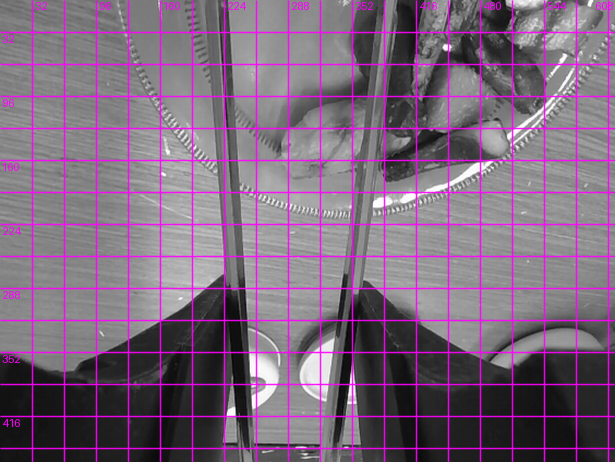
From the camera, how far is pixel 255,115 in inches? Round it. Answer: 8 inches
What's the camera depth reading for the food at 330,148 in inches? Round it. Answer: 8 inches
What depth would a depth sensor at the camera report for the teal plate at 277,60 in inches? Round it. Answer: 8 inches
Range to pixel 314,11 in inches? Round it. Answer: 7 inches
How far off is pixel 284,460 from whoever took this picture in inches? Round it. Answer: 19 inches
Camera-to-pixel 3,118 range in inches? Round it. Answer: 8 inches
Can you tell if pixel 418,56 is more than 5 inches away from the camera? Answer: Yes
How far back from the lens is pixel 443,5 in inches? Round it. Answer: 6 inches
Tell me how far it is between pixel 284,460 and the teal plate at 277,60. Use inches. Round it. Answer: 18 inches
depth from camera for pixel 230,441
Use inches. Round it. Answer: 18 inches
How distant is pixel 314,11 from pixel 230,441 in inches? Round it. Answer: 16 inches
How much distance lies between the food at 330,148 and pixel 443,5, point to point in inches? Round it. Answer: 3 inches
